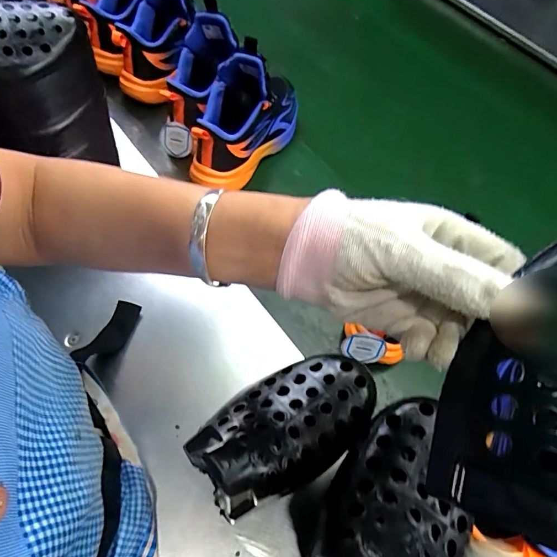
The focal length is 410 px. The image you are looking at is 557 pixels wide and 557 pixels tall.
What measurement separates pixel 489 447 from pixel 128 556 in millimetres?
316

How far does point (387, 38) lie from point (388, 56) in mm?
38

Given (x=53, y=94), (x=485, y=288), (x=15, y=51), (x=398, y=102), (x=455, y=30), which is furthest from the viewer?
(x=398, y=102)

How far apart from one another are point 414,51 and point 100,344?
0.91m

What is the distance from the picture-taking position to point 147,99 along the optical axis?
694 millimetres

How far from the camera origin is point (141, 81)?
681mm

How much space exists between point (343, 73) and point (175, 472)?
1.02 metres

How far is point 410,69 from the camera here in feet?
3.28

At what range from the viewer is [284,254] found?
220mm

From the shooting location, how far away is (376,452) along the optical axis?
0.837ft

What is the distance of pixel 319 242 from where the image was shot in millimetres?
207

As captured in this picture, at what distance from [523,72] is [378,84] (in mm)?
301

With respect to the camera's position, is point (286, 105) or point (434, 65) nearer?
point (286, 105)

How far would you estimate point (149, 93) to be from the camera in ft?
2.26

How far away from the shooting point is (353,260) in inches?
7.96

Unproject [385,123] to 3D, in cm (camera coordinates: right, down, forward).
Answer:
(27.4, -39.7, 113.3)

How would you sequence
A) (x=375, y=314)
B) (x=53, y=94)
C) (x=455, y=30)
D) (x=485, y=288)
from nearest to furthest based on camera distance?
1. (x=485, y=288)
2. (x=375, y=314)
3. (x=53, y=94)
4. (x=455, y=30)

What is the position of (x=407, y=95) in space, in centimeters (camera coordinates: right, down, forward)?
(30.5, -43.2, 105.4)

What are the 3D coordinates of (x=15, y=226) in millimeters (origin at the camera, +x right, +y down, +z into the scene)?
(-182, -36, 278)

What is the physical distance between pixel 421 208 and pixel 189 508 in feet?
1.12

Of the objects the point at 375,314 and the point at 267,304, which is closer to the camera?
the point at 375,314

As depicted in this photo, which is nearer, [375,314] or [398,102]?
[375,314]

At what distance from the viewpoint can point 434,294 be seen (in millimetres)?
196
